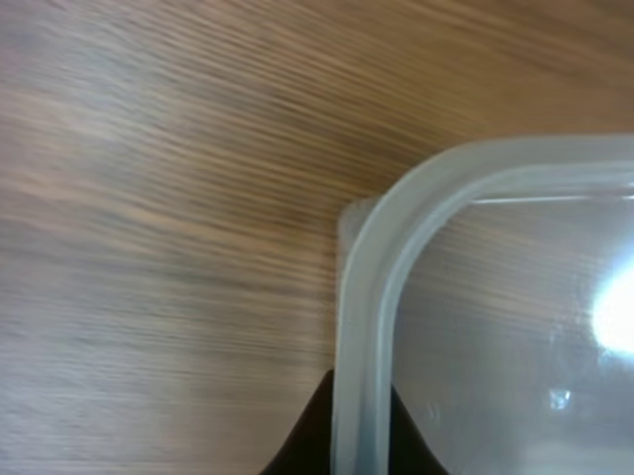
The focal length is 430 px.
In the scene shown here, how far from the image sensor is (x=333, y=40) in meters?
0.135

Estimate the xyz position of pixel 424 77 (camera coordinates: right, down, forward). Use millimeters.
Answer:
(36, -54, 141)

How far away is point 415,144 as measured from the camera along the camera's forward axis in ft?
0.477

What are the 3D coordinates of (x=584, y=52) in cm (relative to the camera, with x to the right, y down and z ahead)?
(9.9, -6.9, 14.8)

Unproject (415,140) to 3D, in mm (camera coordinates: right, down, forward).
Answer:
(34, -33, 145)

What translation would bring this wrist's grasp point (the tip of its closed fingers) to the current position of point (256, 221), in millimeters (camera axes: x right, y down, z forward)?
(-28, -39, 48)

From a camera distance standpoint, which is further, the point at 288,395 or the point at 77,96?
the point at 288,395

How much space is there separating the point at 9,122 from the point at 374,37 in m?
0.109

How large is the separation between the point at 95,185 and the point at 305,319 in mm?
78

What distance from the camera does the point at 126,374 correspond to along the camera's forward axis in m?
0.146

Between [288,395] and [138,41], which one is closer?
[138,41]

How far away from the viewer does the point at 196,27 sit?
0.129m

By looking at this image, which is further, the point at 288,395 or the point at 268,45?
the point at 288,395

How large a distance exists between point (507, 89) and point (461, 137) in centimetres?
2.4

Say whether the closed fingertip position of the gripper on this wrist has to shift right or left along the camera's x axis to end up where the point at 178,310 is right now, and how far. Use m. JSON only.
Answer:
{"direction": "left", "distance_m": 0.053}

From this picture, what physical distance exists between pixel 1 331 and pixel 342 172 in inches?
4.52

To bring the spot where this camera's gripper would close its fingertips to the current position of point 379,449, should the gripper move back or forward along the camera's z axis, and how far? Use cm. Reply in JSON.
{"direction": "back", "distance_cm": 3.4}

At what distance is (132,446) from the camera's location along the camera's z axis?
0.498ft

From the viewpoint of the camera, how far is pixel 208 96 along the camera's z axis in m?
0.133

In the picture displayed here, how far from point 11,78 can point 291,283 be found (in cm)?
9.8

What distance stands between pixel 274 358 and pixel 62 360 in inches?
2.59

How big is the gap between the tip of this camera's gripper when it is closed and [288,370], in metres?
0.064

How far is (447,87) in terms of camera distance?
14.3 centimetres

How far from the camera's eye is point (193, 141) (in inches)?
5.33

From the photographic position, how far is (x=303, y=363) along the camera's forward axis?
0.509 ft
